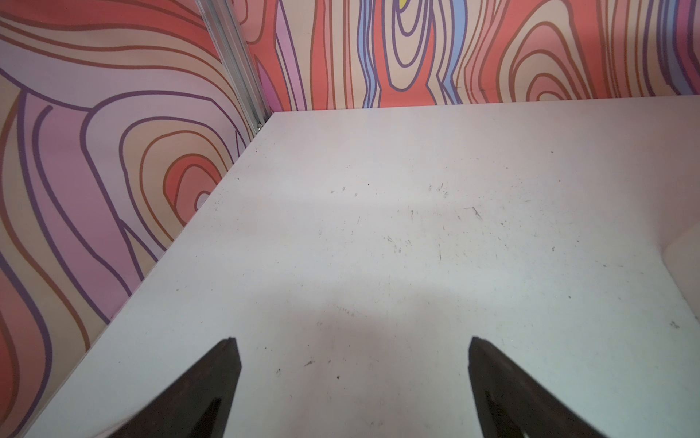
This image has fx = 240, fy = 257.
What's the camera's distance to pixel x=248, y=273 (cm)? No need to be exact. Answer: 22 centimetres
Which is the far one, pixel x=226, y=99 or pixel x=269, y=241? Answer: pixel x=226, y=99
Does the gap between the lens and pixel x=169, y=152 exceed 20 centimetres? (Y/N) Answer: Y
